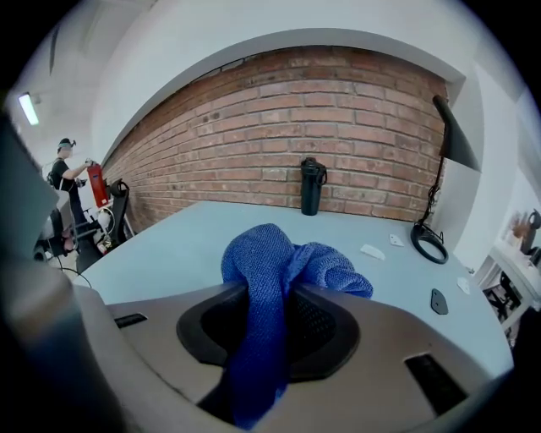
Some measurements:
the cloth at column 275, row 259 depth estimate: 94 mm
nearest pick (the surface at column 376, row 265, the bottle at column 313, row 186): The surface at column 376, row 265
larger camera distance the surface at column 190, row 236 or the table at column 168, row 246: The surface at column 190, row 236
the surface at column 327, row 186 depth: 488 mm
